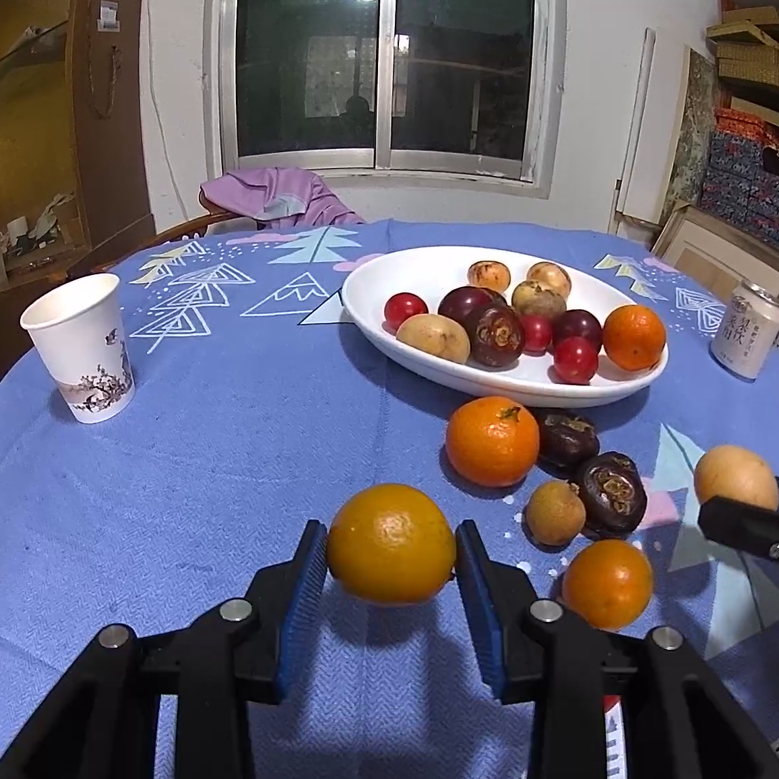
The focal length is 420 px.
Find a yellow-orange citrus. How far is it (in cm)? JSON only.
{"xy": [391, 543], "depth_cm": 10.5}
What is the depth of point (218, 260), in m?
0.445
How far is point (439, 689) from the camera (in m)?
0.130
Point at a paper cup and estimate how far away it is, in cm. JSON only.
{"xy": [83, 348], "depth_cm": 19.5}
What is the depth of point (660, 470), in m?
0.214
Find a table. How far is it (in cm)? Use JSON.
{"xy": [140, 499], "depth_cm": 18.7}
